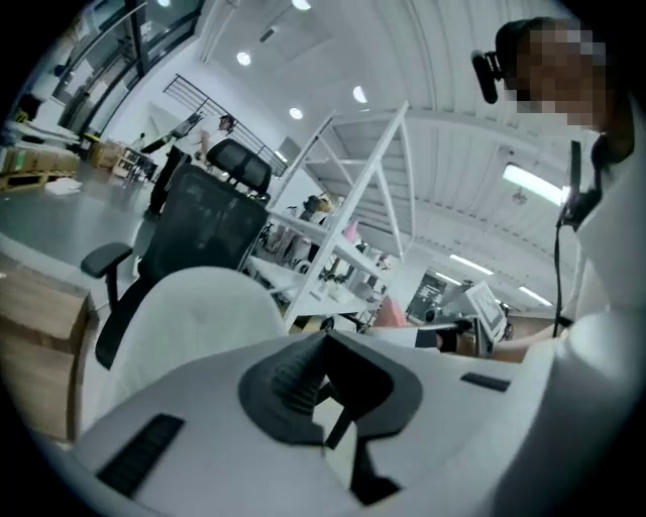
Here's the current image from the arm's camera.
Give me the depth of point [308, 212]. (in centimetres)
About 89 cm.
What's the depth of point [423, 241] in this frame? (in centimetres)
About 421 cm.
Looking at this photo, what's the depth of point [431, 198]? (in centimetres)
About 248 cm.
depth of point [450, 181]
(in centimetres)
About 183 cm.
Depth reading at point [399, 212]? (in centimetres)
About 175 cm.
What distance is point [421, 231] from the camera at? (in centimetres)
About 397 cm.
